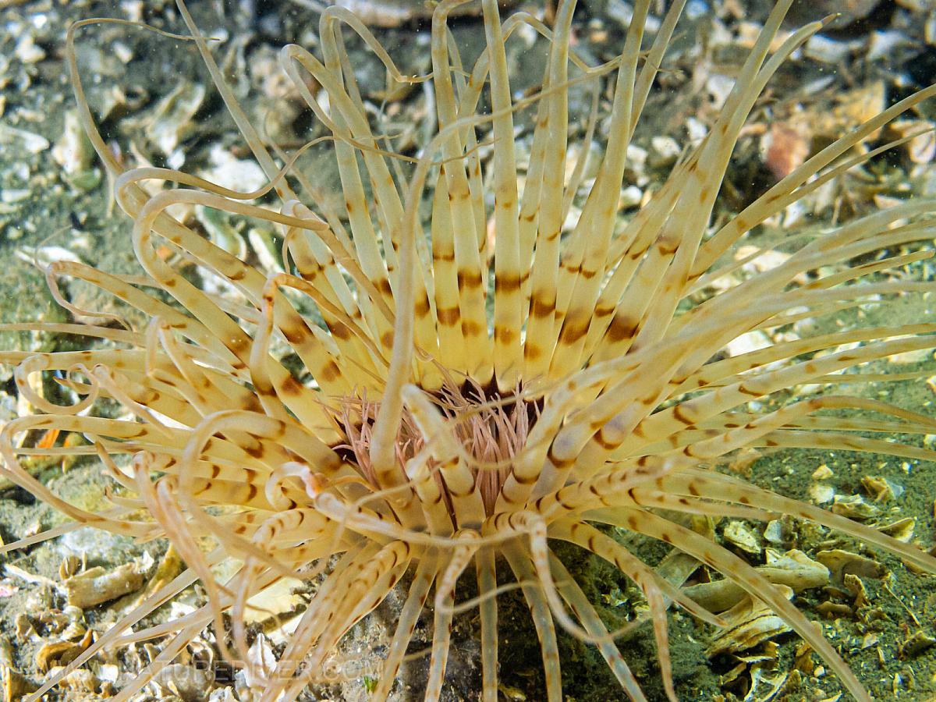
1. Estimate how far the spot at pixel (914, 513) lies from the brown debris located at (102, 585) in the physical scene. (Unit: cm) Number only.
16.1
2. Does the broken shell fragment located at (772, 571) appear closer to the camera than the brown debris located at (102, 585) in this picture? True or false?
True.
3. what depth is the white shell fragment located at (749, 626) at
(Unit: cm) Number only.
16.0
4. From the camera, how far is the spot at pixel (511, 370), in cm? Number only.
18.6
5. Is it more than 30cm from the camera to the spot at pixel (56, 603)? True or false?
False.
